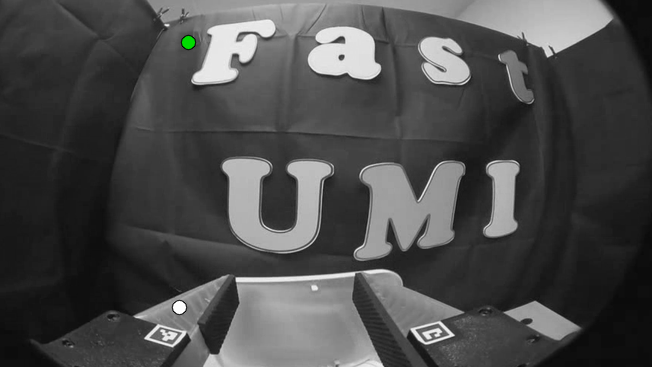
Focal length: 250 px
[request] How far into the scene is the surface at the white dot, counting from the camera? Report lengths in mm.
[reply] 89 mm
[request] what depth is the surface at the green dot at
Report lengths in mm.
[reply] 600 mm
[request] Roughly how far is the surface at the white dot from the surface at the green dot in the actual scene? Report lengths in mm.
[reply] 905 mm
